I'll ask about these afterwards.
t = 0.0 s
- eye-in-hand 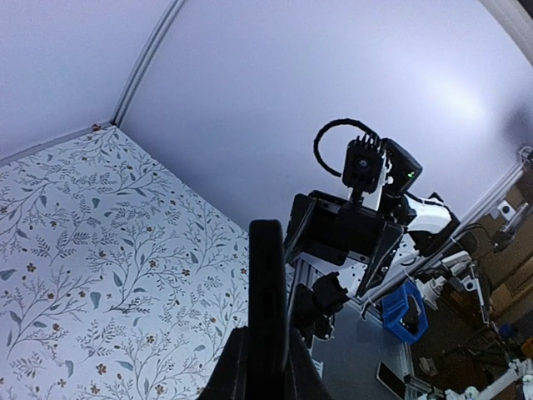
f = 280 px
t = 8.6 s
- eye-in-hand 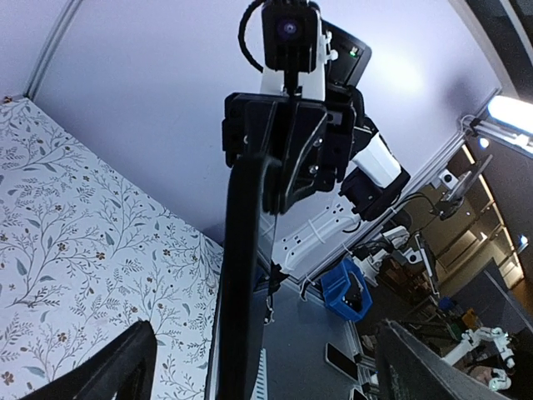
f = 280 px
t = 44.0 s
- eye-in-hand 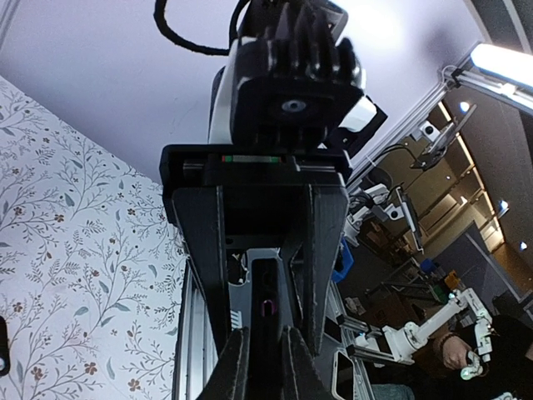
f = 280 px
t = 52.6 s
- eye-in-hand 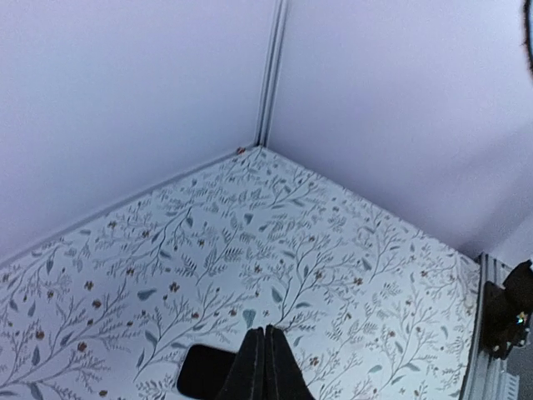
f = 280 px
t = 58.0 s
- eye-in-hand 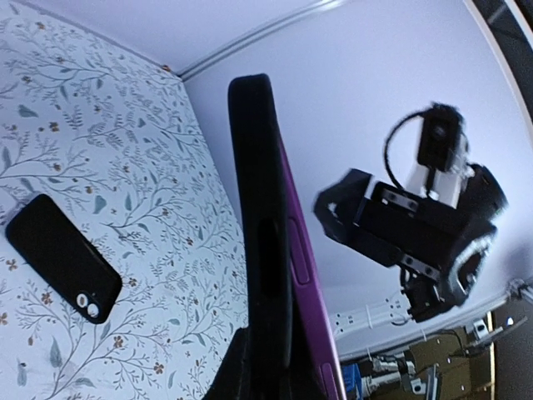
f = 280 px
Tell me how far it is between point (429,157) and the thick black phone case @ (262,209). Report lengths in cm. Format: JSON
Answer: {"answer_cm": 19.9}
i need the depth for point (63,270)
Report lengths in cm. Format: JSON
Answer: {"answer_cm": 24.7}
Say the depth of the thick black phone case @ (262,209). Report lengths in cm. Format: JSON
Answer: {"answer_cm": 6.5}
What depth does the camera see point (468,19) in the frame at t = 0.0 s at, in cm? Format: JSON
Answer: {"answer_cm": 49.7}
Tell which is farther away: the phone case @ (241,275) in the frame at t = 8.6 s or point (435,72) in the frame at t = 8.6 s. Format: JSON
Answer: {"answer": "point (435,72) in the frame at t = 8.6 s"}
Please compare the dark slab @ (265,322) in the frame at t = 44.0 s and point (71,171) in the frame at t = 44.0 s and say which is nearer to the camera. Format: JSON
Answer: {"answer": "dark slab @ (265,322) in the frame at t = 44.0 s"}
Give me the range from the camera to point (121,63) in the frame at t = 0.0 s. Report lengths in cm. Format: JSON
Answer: {"answer_cm": 64.2}
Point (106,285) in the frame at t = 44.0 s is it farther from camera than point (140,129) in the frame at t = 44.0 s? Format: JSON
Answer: {"answer": false}
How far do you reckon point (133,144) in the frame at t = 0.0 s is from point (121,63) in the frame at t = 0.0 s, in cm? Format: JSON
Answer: {"answer_cm": 24.0}
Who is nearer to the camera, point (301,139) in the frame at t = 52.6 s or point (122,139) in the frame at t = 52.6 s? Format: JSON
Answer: {"answer": "point (122,139) in the frame at t = 52.6 s"}
